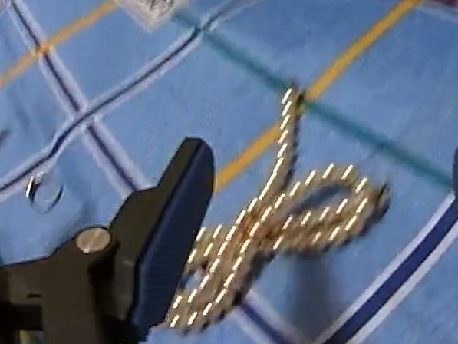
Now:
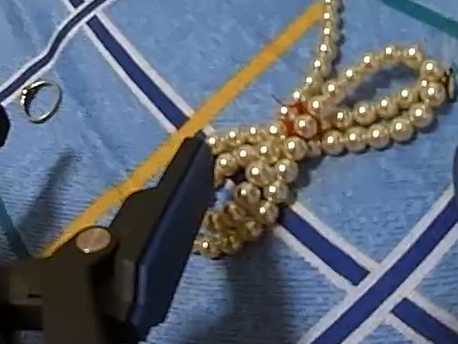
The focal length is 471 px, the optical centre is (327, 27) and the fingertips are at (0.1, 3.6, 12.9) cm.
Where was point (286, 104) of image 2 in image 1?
[245, 209]
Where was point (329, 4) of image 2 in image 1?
[287, 124]
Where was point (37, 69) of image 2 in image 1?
[41, 165]
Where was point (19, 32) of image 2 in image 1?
[26, 129]
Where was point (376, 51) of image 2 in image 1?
[320, 169]
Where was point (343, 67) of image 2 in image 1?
[293, 180]
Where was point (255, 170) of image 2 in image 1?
[215, 264]
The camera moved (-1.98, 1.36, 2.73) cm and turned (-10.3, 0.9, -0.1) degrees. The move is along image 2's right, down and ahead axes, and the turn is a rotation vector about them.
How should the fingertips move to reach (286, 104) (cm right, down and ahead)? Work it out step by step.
In image 1: (245, 209)
Lens distortion: too large to triangulate
Estimated depth: about 13.3 cm
Right of the camera = (x - centre x) * depth / focal length = (286 - 327) * 13.3 / 471 = -1.2 cm
Down from the camera = (y - centre y) * depth / focal length = (104 - 27) * 13.3 / 471 = 2.2 cm
From the fingertips = (right, down, depth) - fingertips = (-1.2, 2.2, 13.3) - (0.1, 3.6, 12.9) = (-1.3, -1.4, 0.4) cm
Between the fingers? maybe
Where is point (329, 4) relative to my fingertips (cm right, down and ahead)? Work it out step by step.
In image 1: (287, 124)
Lens distortion: small
Corrected for the turn = (287, 124) rotated by (10.3, -0.9, 0.1) degrees = (280, 38)
Disparity in x = 280 - 329 = -49 px
Pixels from centre = 280 - 327 = -47 px
Depth = (focal length * move right - pixels from centre * move ahead) / disparity = (471 * (-1.98) - (-47) * 2.73) / (-49) = (-932.58 - (-128.31)) / (-49) = -804.27 / (-49) = 16.4 cm
Right of the camera = (x - centre x) * depth / focal length = (329 - 327) * 16.4 / 471 = 0.1 cm
Down from the camera = (y - centre y) * depth / focal length = (4 - 27) * 16.4 / 471 = -0.8 cm
From the fingertips = (right, down, depth) - fingertips = (0.1, -0.8, 16.4) - (0.1, 3.6, 12.9) = (0.0, -4.4, 3.5) cm
Between the fingers? no
